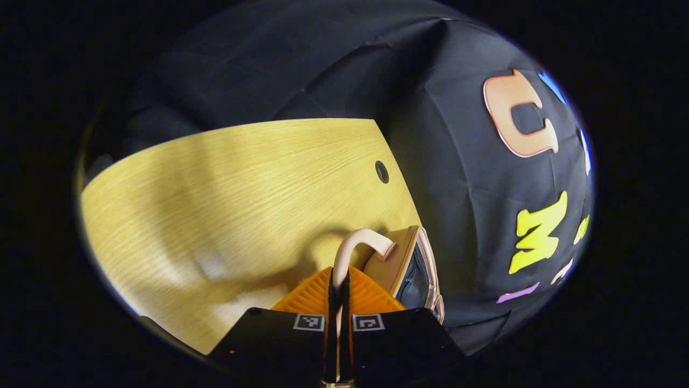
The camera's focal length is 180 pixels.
* **estimated 3D distance, the spot at (x=226, y=90) to the spot at (x=484, y=144) (centimeters):** 65.3
* **the spot at (x=289, y=218) compared to the spot at (x=359, y=167), nearer:** spot at (x=289, y=218)
* **additional distance the spot at (x=484, y=144) beyond the spot at (x=328, y=313) (centimeters):** 21.8
* **estimated depth of the spot at (x=380, y=305) (centimeters):** 7.9
* **farther of the spot at (x=226, y=90) and the spot at (x=388, y=265):** spot at (x=226, y=90)
* **est. distance the spot at (x=328, y=313) to the spot at (x=388, y=265) (centimeters):** 10.0
